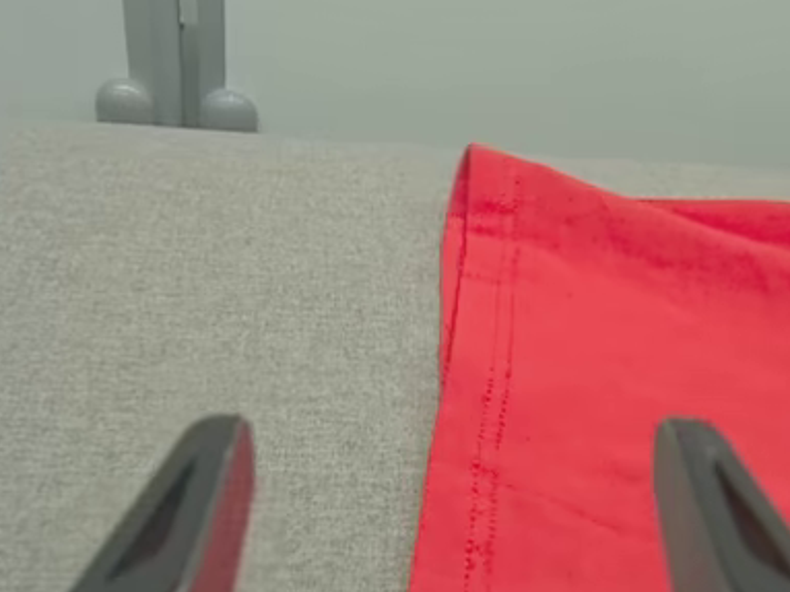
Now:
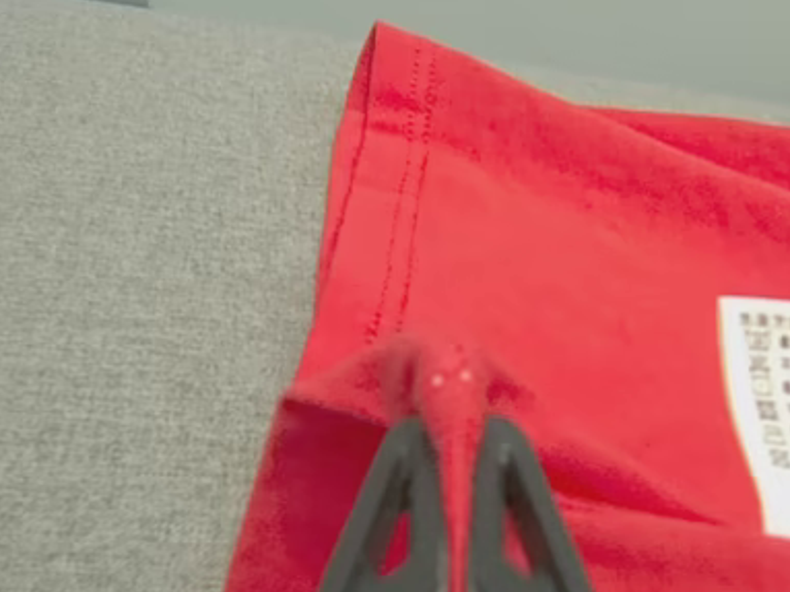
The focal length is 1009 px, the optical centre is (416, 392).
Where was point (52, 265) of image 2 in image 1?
[243, 358]
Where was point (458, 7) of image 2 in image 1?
[528, 96]
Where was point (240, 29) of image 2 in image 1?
[356, 153]
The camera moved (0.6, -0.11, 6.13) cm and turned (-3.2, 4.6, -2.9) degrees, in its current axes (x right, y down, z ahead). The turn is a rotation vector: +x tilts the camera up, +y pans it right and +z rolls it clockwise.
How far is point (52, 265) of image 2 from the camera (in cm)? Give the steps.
In image 1: (243, 358)
Lens distortion: small
Corrected for the turn = (243, 358) rotated by (3.2, -4.6, 2.9) degrees = (161, 289)
Disparity in x = 161 − 52 = 109 px
Pixels from centre = 161 − 416 = -255 px
Depth = (focal length × move right − pixels from centre × move ahead) ÷ disparity = (1009 × 0.6 − (-255) × 6.13) ÷ 109 = (605.4 − (-1563.15)) ÷ 109 = 2168.55 ÷ 109 = 19.9 cm
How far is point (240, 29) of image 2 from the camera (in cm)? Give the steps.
In image 1: (356, 153)
Lens distortion: small
Corrected for the turn = (356, 153) rotated by (3.2, -4.6, 2.9) degrees = (287, 86)
Disparity in y = 86 − 29 = 57 px
Pixels from centre = 86 − 392 = -306 px
Depth = (focal length × move down − pixels from centre × move ahead) ÷ disparity = (1009 × (-0.11) − (-306) × 6.13) ÷ 57 = (-110.99 − (-1875.78)) ÷ 57 = 1764.79 ÷ 57 = 31.0 cm
